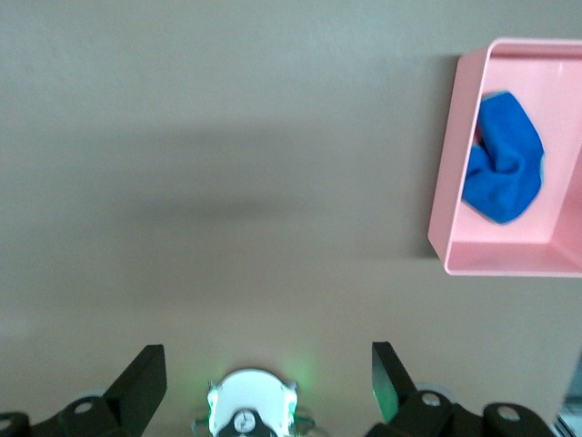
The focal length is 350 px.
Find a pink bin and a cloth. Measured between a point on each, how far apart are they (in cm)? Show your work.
Pink bin: pixel (445, 181), depth: about 54.6 cm
Cloth: pixel (506, 158), depth: about 51.0 cm
Offset in the image plane: about 8.0 cm
Depth offset = 54.6 - 51.0 = 3.6 cm
Straight-line distance = sqrt(offset in the image plane^2 + depth offset^2) = sqrt(8.0^2 + 3.6^2) = 8.8 cm
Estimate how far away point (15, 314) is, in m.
0.678
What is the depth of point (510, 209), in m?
0.551
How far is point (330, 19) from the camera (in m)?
0.496
